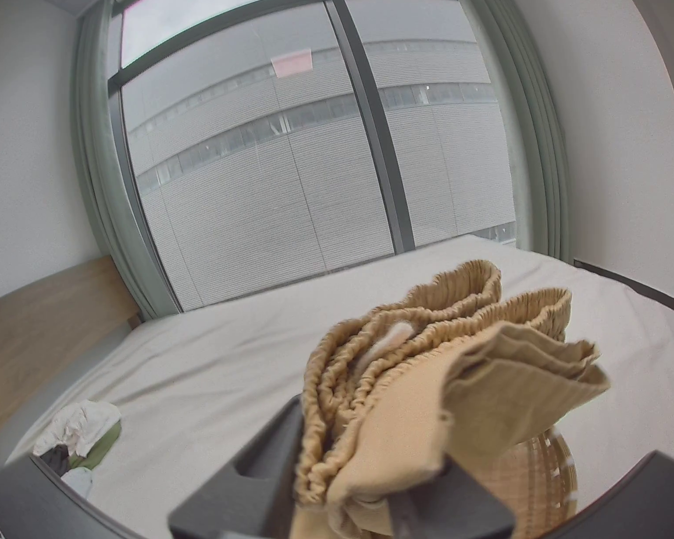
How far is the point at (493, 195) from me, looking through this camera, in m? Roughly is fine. 1.07 metres
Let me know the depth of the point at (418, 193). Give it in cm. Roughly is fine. 107 centimetres
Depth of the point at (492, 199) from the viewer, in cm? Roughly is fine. 107 centimetres
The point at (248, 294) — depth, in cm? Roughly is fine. 122 centimetres
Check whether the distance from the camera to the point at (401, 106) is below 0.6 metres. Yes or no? no
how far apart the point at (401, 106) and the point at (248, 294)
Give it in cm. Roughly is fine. 127 centimetres
